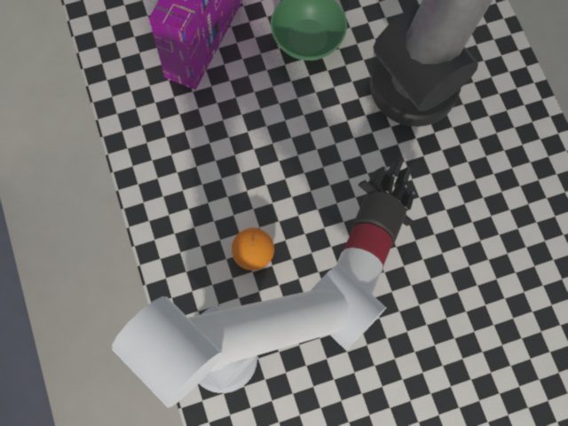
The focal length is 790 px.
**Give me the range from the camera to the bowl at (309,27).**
1249 mm.

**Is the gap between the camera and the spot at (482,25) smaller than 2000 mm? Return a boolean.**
True

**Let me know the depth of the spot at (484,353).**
1102 mm.

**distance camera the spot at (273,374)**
1088 mm.

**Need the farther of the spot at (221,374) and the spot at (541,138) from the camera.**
The spot at (541,138).

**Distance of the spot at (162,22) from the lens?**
1056 mm.

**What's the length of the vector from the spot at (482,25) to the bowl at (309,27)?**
277 mm.

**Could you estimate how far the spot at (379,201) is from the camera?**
1020 mm.

